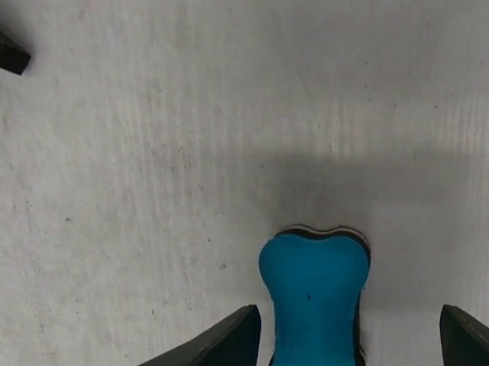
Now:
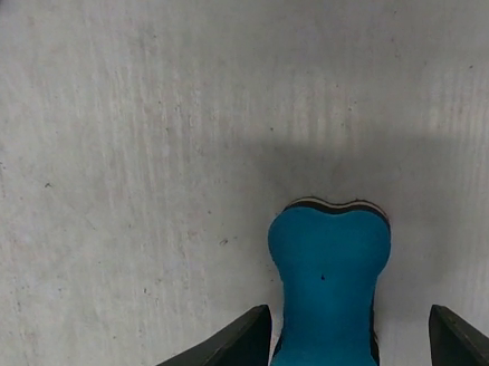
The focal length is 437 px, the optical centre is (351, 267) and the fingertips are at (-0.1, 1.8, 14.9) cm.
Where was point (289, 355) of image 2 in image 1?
out of view
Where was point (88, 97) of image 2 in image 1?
[103, 143]
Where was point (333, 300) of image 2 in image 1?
[319, 318]
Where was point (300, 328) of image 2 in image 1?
[291, 344]
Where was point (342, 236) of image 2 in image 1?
[324, 259]
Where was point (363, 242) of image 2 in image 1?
[344, 265]
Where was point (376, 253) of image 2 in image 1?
[356, 274]
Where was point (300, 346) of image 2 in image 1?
[291, 360]
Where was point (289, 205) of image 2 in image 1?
[279, 233]
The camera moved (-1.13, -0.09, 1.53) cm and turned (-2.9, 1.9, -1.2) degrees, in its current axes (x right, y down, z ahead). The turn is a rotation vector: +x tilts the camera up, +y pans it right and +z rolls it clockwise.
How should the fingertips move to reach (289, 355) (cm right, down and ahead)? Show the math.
Match in image 1: out of view, so can't triangulate
Estimated depth ≈ 15.1 cm
Right of the camera = (x − centre x) × depth / focal length = (289 − 351) × 15.1 / 437 = -2.1 cm
Down from the camera = (y − centre y) × depth / focal length = (355 − 267) × 15.1 / 437 = 3.0 cm
From the fingertips = (right, down, depth) − fingertips = (-2.1, 3.0, 15.1) − (-0.1, 1.8, 14.9) = (-2.0, 1.2, 0.2) cm
Would closing now pinch that exact spot? maybe
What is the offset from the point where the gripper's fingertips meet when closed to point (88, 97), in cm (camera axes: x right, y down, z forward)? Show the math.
Match in image 1: (103, 143)
Lens distortion: small, but there's too little parallax to triangulate reliably
Estimated depth ≈ 14.3 cm
Right of the camera = (x − centre x) × depth / focal length = (88 − 351) × 14.3 / 437 = -8.6 cm
Down from the camera = (y − centre y) × depth / focal length = (97 − 267) × 14.3 / 437 = -5.6 cm
From the fingertips = (right, down, depth) − fingertips = (-8.6, -5.6, 14.3) − (-0.1, 1.8, 14.9) = (-8.5, -7.4, -0.6) cm
Would closing now pinch that exact spot? no
